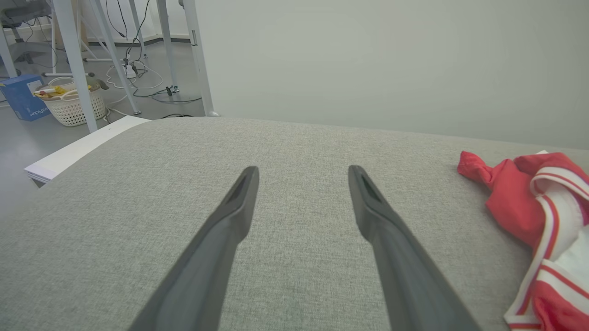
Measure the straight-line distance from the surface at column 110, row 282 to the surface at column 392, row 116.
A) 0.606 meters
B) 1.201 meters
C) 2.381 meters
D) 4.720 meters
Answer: A
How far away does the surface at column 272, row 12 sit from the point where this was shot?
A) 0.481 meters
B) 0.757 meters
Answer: A
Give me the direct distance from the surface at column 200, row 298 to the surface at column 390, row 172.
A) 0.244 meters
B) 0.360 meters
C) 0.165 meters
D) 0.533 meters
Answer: A
